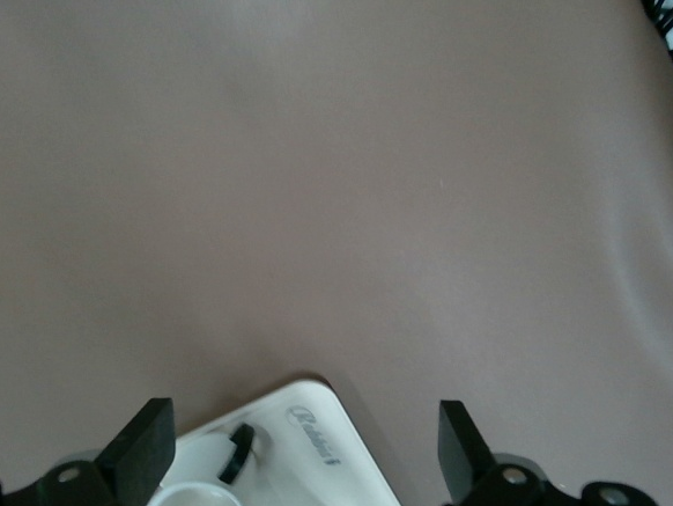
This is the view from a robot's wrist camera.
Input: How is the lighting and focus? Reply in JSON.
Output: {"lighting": "dim and soft", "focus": "slightly soft"}
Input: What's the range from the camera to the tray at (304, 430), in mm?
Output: 490
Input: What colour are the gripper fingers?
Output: The gripper fingers are black.
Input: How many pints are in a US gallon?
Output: There are 8 pints in a US gallon.
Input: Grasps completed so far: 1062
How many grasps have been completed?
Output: 1062 grasps have been completed so far.
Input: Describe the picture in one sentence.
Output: Two dark gripper fingers reach in over a plain, smooth surface, with a white tray-like object with rounded corners and printed lettering between them.
